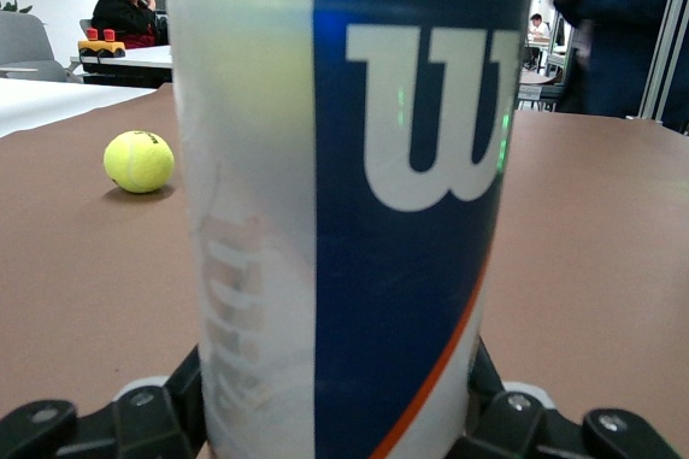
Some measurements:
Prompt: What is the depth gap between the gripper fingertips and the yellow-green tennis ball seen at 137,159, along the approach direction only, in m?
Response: Around 0.318 m forward.

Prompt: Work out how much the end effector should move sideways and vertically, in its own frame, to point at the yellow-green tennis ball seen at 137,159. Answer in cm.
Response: Move the gripper 23.2 cm to the left and 6.4 cm up.

